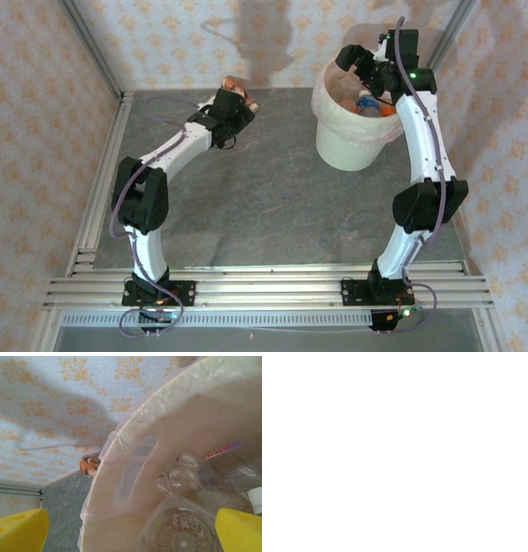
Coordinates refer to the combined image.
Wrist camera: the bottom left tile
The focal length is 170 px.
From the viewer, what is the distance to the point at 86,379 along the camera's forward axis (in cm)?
30.8

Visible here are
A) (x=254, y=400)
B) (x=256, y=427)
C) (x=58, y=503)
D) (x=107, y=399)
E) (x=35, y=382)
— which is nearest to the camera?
(x=254, y=400)

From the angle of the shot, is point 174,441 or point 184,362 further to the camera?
point 184,362

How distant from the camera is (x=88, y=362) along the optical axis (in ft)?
0.909

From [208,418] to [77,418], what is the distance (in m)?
0.319

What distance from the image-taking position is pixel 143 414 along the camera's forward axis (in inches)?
5.75

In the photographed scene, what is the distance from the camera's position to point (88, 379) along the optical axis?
307 mm

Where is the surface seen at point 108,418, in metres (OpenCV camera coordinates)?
(-0.057, -0.089, 0.415)

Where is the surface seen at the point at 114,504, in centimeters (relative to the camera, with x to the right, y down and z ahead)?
(-1.7, 5.1, 16.9)

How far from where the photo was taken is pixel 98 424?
43.2cm

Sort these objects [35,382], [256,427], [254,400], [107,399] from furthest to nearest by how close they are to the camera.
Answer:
[107,399] → [35,382] → [256,427] → [254,400]

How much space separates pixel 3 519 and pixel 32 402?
1.090 feet

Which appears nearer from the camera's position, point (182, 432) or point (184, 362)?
point (182, 432)

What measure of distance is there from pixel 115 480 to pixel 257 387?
14.3 centimetres

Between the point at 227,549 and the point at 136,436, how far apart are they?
0.352 ft

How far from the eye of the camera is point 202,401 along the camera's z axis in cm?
14.7

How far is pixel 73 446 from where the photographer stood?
51.8cm

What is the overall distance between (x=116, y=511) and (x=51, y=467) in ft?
1.795

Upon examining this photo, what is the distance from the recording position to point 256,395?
0.445ft

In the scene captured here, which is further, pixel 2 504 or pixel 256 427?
pixel 2 504

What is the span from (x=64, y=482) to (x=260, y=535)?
74.2cm

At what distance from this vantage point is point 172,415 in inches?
6.09

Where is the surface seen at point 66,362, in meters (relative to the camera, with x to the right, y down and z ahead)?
(-0.107, -0.151, 0.274)
